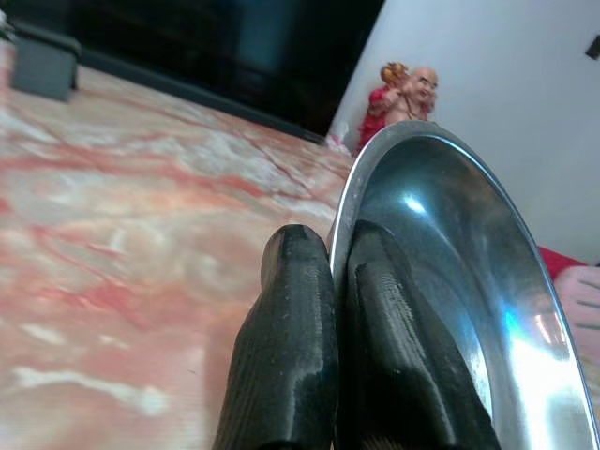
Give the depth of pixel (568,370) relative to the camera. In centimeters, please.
The depth is 18.9 cm.
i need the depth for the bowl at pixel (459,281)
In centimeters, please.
I'd say 19.4 cm.
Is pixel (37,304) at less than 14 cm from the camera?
Nope.
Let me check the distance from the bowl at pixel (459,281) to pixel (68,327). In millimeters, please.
Roughly 218 mm in a straight line.
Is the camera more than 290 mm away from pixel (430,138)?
Nope.
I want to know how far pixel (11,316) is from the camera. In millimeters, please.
About 208 mm from the camera.
